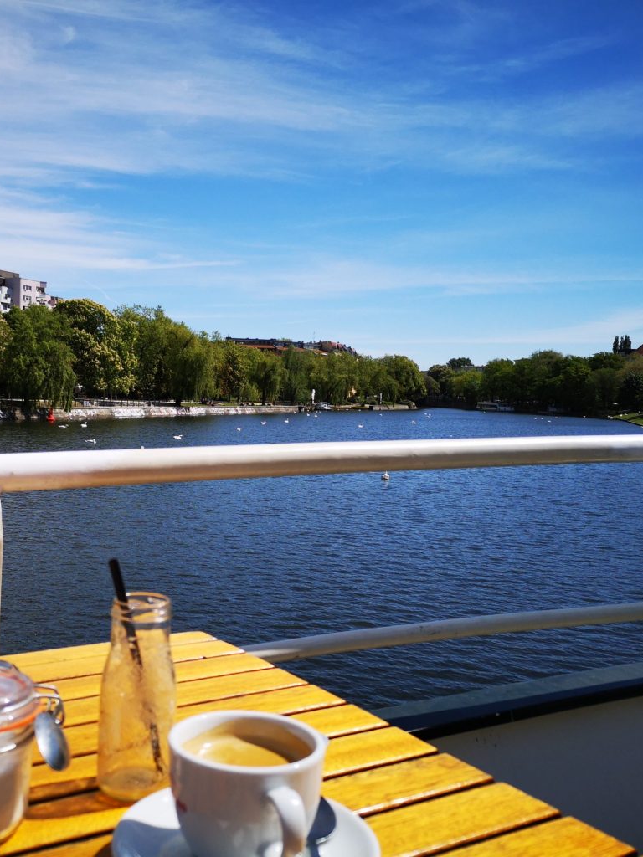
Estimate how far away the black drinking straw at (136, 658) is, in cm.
88.9
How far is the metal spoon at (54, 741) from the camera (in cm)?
80.2
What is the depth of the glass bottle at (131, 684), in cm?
89.4
